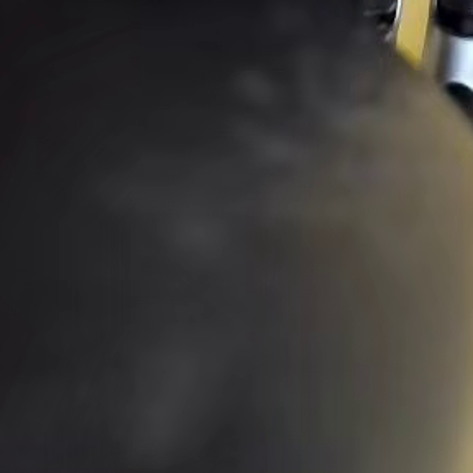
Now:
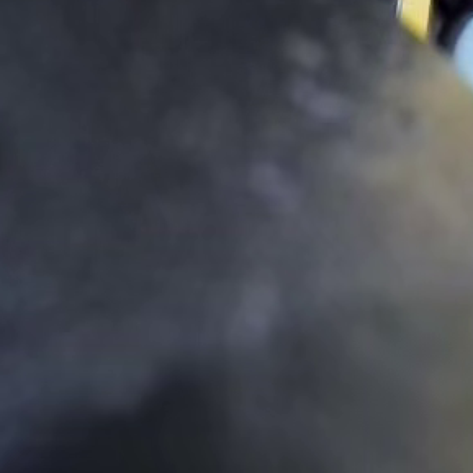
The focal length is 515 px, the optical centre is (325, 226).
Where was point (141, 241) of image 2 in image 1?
out of view
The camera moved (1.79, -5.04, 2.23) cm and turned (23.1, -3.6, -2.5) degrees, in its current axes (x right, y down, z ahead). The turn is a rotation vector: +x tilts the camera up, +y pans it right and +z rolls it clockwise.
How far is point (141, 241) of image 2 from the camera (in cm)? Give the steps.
Match in image 1: out of view, so can't triangulate
Depth ≈ 4.8 cm
